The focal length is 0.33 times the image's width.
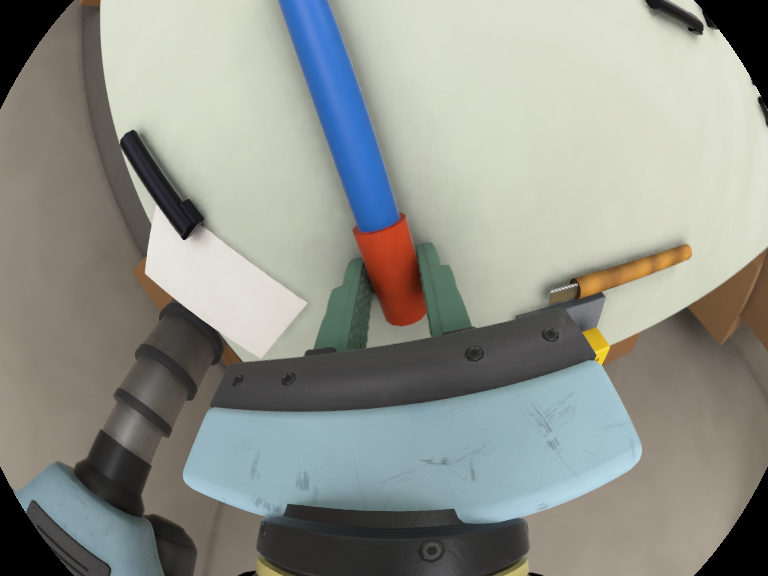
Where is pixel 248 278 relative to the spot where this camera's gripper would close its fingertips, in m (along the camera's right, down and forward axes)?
(-0.099, 0.007, 0.007)

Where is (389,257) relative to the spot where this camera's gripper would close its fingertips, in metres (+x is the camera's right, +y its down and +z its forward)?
(-0.003, 0.000, -0.032)

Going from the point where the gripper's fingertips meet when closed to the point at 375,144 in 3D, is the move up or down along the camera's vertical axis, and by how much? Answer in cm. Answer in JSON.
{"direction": "up", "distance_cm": 4.8}

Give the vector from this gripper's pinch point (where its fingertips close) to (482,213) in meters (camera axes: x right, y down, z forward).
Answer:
(0.050, -0.028, -0.019)

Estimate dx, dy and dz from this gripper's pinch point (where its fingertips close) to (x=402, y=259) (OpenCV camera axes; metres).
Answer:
(0.003, 0.000, -0.029)

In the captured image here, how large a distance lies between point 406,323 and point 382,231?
0.06 m

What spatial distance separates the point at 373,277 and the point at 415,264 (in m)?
0.02

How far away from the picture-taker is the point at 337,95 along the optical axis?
8.1 centimetres

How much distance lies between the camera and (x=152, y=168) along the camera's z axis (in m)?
0.10

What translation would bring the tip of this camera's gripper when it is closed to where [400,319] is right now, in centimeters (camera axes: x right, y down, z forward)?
(0.3, 3.2, -1.0)

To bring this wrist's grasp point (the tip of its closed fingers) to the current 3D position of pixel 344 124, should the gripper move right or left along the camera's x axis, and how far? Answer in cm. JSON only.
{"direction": "left", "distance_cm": 2.2}

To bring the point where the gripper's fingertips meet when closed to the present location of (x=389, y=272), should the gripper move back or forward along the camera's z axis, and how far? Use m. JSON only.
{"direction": "back", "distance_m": 0.027}

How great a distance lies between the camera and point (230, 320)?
183 mm

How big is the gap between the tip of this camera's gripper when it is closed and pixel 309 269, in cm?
5.3

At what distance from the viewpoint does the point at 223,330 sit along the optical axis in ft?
0.62

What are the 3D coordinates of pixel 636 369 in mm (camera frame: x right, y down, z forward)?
(1547, 499, 955)

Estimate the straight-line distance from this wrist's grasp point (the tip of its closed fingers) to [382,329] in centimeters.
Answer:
5.5

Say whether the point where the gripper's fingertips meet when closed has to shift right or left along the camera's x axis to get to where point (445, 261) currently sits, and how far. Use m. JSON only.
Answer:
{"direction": "right", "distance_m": 0.032}

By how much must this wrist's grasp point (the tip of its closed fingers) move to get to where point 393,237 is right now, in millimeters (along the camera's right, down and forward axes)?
(-1, -9, -36)

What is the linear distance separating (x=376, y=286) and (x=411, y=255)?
0.03m
